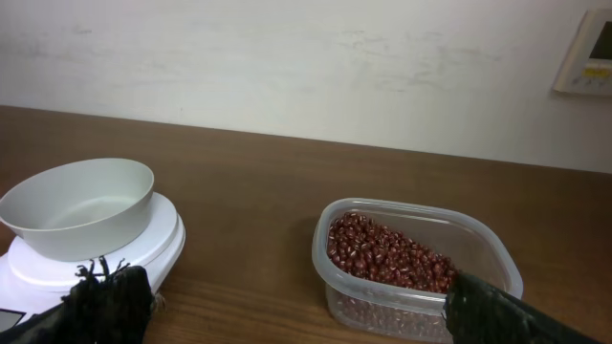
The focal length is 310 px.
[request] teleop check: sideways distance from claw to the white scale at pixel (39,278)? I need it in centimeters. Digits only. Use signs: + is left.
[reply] 21.8
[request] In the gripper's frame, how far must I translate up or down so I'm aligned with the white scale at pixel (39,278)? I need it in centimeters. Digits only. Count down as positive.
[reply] 11.4
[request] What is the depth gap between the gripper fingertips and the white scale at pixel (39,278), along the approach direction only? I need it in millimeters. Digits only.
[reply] 120
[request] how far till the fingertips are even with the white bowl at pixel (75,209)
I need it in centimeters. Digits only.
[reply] 20.3
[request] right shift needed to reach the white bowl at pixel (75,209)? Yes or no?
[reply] No
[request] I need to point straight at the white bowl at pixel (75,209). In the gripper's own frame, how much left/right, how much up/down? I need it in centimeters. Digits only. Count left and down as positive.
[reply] (24.1, 9.9)
